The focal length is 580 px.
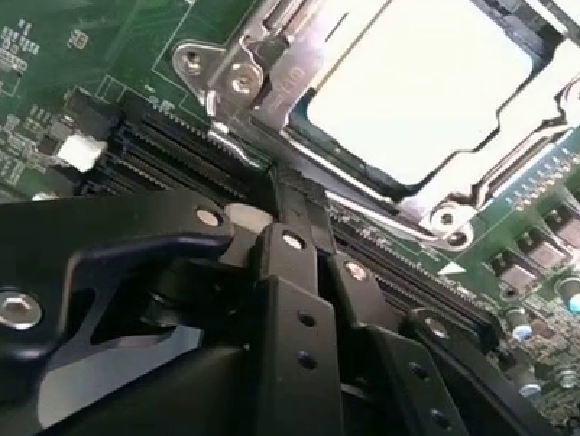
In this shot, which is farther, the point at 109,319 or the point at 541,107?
the point at 541,107

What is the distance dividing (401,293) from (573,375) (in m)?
0.08

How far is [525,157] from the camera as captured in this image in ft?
0.52

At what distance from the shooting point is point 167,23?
138mm

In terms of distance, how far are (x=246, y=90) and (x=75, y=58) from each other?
1.73 inches

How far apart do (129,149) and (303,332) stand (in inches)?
3.25

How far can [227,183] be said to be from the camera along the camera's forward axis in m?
0.16

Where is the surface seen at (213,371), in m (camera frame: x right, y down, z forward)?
(-0.011, 0.023, 0.084)

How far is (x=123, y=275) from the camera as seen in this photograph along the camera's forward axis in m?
0.10

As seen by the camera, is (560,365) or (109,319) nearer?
(109,319)

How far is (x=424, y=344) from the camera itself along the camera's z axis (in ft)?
0.38

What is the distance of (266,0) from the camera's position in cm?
13.2

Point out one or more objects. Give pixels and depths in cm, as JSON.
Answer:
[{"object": "cpu", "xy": [420, 68], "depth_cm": 13.9}]

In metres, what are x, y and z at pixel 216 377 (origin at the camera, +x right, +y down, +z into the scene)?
(-0.011, 0.023, 0.083)

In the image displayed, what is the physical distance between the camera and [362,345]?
10.6 cm

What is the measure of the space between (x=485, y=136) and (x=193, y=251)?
8.7 centimetres

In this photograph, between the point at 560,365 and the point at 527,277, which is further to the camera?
the point at 560,365

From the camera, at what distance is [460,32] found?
0.13 metres
